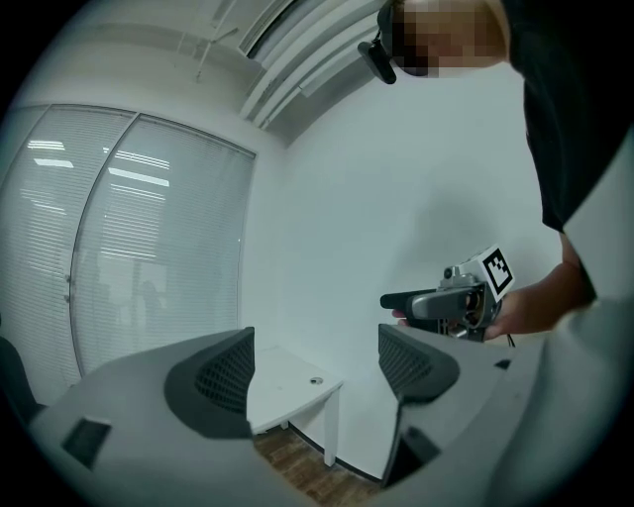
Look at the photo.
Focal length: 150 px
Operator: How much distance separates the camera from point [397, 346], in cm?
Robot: 6.7
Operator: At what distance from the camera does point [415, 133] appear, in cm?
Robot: 50.5
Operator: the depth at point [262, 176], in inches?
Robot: 45.4
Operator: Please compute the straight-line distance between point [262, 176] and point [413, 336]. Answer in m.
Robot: 1.396
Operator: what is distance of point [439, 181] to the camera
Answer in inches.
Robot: 17.2
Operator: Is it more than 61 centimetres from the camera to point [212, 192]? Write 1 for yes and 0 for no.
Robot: 1
